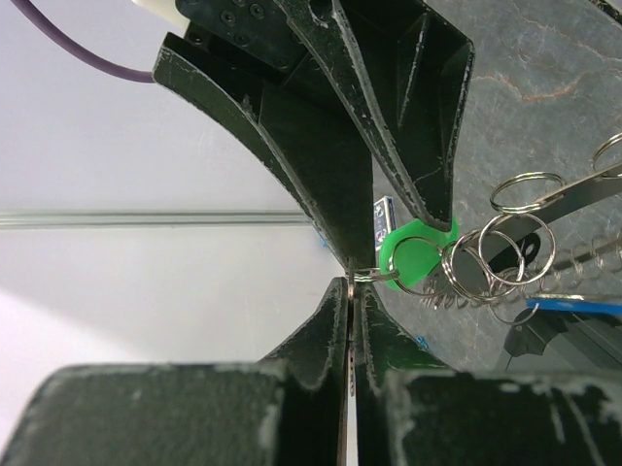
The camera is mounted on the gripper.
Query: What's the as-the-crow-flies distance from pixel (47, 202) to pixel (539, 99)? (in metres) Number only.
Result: 0.909
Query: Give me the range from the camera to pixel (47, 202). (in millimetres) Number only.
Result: 899
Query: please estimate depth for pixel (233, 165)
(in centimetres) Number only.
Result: 92.3
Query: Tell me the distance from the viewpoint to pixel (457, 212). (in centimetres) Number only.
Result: 60.2
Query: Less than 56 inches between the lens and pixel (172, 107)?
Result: Yes
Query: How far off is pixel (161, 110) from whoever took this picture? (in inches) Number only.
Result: 31.0
